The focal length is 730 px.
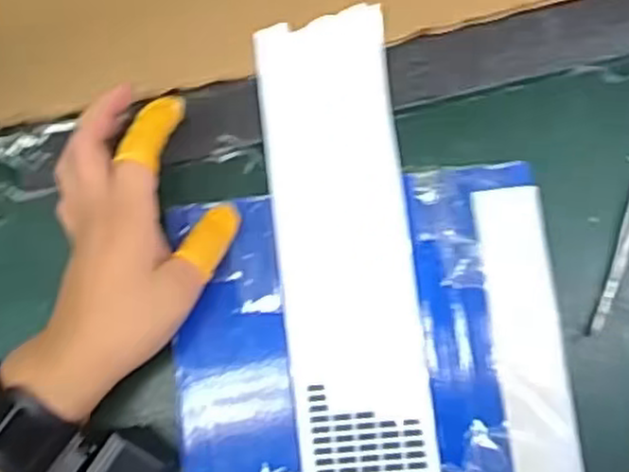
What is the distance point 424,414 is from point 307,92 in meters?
0.178

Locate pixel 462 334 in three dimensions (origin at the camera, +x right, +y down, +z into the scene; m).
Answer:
(0.073, 0.049, 0.374)

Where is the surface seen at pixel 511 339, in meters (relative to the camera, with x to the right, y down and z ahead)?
(0.096, 0.051, 0.375)

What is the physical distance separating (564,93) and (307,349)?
0.190 metres

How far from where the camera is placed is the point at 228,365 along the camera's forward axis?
14.71 inches

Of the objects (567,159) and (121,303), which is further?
(567,159)

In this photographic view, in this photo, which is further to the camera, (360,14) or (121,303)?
(360,14)

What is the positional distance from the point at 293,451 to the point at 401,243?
11.8 cm

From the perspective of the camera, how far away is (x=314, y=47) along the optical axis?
402mm

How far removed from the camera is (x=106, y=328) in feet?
1.059

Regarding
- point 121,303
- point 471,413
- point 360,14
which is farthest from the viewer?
point 360,14

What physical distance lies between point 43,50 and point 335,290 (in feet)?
0.682

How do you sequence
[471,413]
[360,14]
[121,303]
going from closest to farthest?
[121,303]
[471,413]
[360,14]

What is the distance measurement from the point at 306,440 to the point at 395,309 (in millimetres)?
79

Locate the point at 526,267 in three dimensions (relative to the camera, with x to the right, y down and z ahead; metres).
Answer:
(0.105, 0.016, 0.380)

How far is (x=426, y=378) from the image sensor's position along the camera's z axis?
1.203ft

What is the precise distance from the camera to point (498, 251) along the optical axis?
38.3 centimetres

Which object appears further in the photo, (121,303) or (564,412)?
(564,412)

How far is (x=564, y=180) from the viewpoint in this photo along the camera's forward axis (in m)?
0.394

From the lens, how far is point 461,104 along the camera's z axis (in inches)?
15.77

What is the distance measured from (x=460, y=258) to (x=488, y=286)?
0.019 m

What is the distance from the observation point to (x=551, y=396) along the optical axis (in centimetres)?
36.8

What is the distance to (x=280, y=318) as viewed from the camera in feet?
1.239
